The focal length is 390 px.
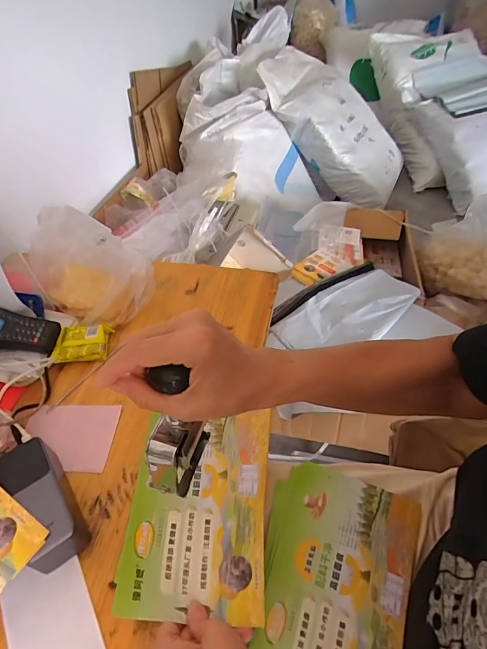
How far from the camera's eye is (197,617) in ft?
1.146

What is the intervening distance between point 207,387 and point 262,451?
0.225 m

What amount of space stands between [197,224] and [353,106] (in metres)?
1.082

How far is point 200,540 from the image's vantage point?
1.313ft

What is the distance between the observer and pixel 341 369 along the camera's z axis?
13.24 inches

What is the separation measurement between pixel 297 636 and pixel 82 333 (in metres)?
0.467

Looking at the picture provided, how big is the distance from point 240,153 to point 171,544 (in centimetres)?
138.2

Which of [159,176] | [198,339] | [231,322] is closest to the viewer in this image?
[198,339]

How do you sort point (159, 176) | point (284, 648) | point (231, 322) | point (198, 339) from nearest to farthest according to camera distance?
1. point (198, 339)
2. point (284, 648)
3. point (231, 322)
4. point (159, 176)

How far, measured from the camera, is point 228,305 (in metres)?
0.650

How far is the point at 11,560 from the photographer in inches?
14.28

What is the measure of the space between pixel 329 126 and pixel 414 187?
19.36 inches

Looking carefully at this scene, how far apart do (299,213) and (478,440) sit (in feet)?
3.419

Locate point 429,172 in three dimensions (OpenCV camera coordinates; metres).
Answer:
(0.784, -0.639, 1.632)

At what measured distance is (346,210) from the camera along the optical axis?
1254mm

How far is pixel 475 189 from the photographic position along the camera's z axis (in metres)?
1.458

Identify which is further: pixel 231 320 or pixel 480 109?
pixel 480 109

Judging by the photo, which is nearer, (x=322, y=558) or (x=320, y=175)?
(x=322, y=558)

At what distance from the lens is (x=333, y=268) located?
1093mm

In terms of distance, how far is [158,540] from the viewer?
0.391 meters

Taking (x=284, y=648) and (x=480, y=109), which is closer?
(x=284, y=648)

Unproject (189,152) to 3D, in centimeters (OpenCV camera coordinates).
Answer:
(-20.7, -65.9, 149.1)

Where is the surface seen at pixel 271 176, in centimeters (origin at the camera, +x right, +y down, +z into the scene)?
(10.9, -58.1, 152.3)
